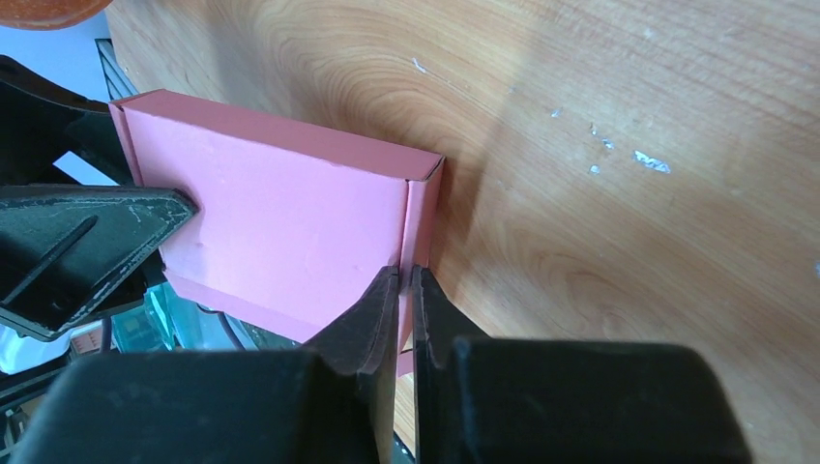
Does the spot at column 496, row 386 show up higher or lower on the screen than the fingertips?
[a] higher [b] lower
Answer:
[b]
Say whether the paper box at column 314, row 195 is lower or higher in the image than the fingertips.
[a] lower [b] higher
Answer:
[b]
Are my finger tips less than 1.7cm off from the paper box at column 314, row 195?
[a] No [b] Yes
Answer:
[a]
